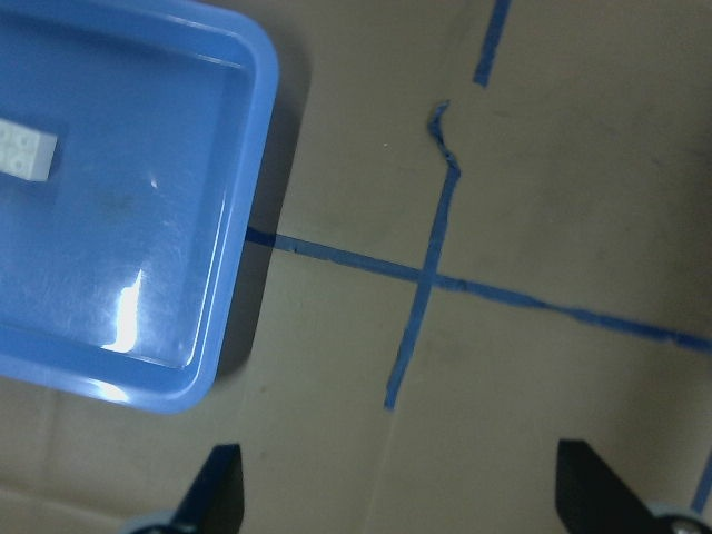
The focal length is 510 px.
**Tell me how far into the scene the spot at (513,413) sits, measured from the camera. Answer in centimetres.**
roughly 37.5 centimetres

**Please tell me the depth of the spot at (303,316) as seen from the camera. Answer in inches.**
roughly 14.6 inches

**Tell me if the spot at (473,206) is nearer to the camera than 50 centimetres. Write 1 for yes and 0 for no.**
1

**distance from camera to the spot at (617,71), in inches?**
roughly 13.4 inches

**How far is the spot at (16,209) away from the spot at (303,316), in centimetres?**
roughly 21.9 centimetres

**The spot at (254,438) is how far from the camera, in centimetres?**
roughly 38.4 centimetres

